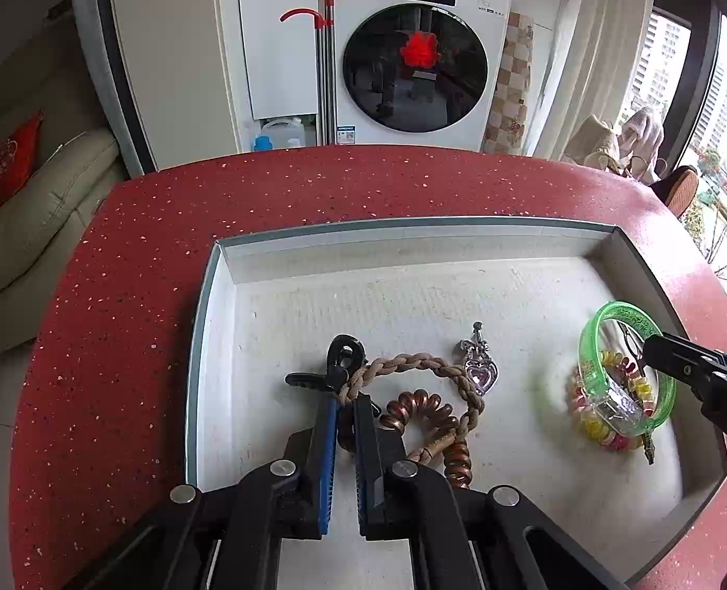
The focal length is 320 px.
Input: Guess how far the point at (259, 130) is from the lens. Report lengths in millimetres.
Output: That's 1011 mm.
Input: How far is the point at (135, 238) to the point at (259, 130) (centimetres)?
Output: Around 97.6 cm, point to point.
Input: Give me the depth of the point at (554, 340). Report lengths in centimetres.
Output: I'd estimate 17.0 cm.
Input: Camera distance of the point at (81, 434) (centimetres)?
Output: It's roughly 12.0 cm from the lens.
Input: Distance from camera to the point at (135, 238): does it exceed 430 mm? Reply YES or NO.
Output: NO.
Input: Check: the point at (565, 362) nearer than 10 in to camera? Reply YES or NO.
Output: YES.
